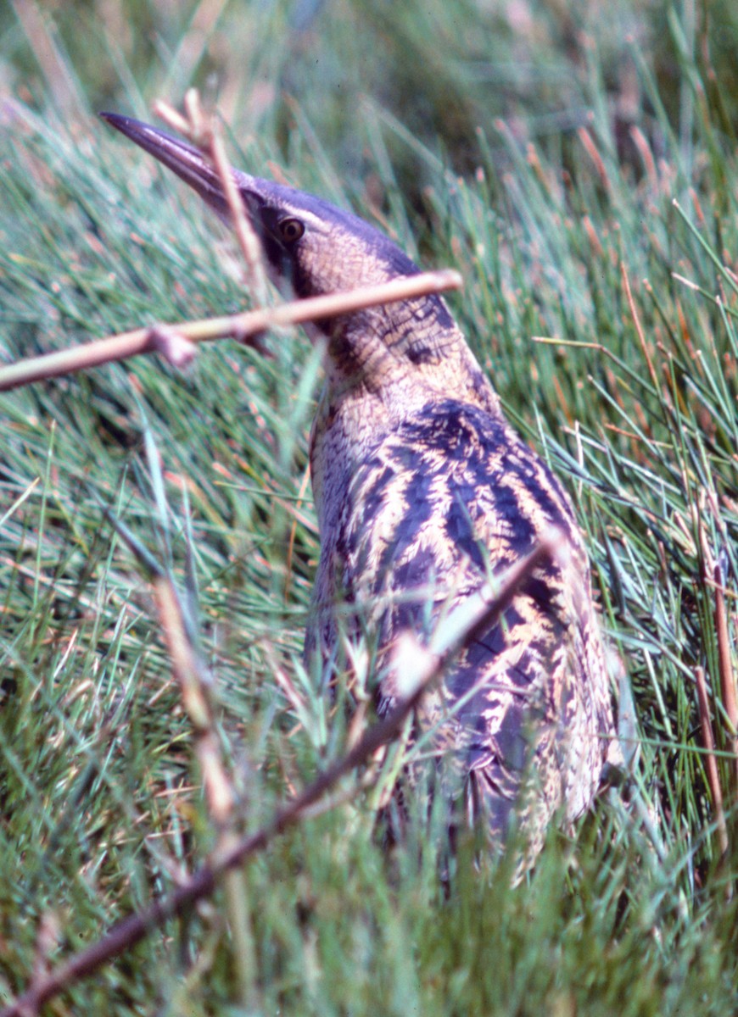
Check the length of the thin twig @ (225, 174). Estimated 11.0 centimetres.
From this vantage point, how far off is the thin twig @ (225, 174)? Estimated at 94.0 centimetres.
